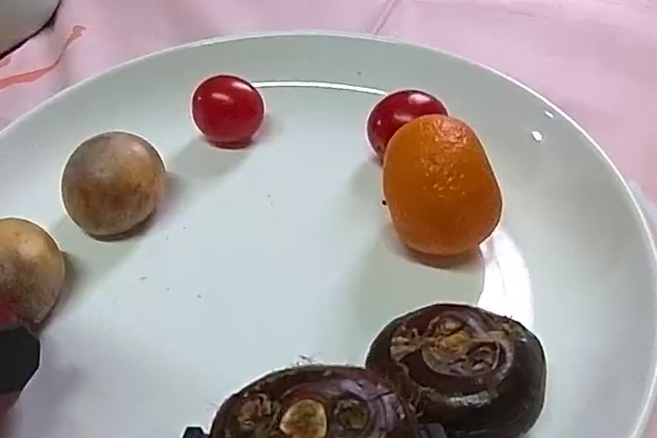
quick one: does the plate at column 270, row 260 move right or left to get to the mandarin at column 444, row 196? right
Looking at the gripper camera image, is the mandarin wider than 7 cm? no
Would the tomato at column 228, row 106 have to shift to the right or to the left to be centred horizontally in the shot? right
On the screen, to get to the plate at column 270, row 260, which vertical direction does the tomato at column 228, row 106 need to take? down
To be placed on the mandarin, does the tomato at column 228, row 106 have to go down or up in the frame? down
